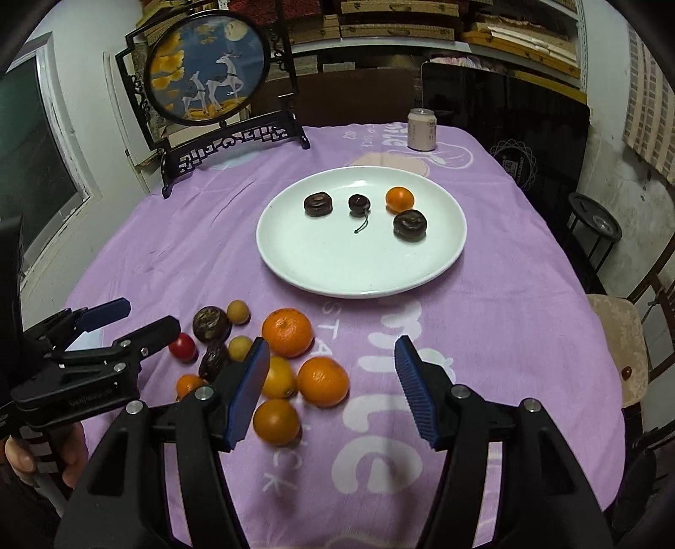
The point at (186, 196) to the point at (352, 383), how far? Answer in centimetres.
About 51 cm.
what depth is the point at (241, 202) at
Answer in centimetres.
Its depth is about 42 cm.
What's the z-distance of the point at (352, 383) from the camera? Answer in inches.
Roughly 8 in.
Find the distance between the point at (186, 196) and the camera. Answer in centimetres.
About 48 cm.
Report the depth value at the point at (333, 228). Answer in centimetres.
Roughly 33 cm.
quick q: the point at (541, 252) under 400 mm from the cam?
yes
